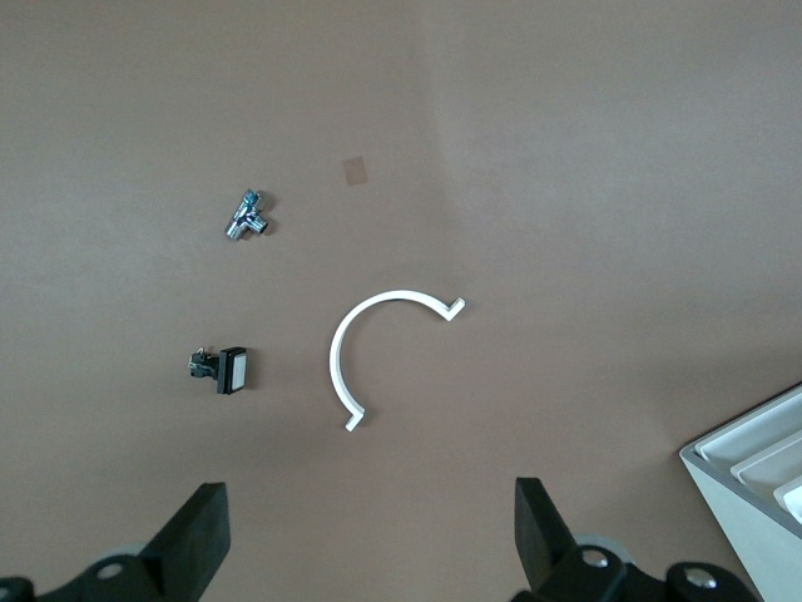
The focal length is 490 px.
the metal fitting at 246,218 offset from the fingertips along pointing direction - 39.3 cm
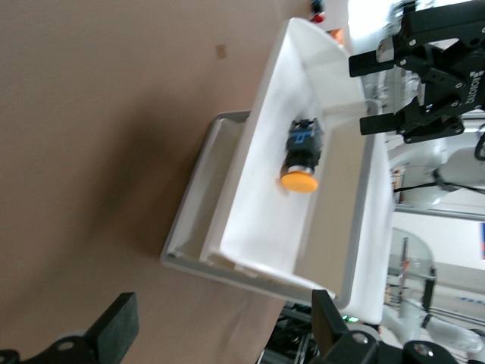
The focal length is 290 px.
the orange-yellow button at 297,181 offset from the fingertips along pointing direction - 17.2 cm
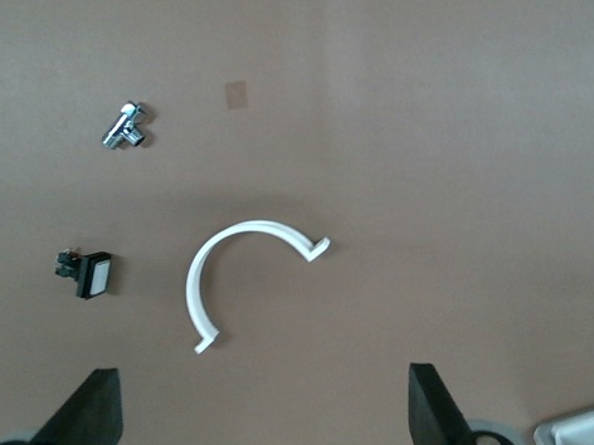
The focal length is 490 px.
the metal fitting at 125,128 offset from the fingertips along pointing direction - 39.1 cm
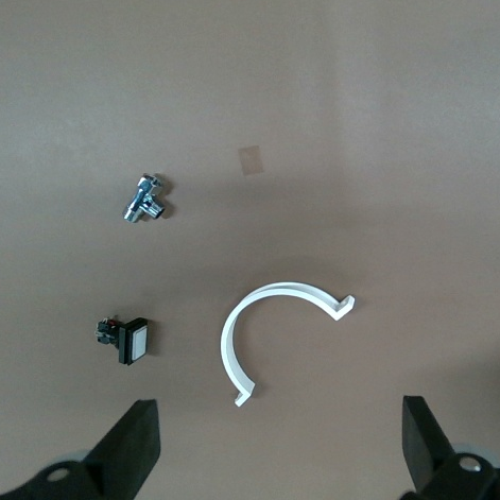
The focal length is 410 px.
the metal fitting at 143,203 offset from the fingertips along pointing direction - 30.7 cm
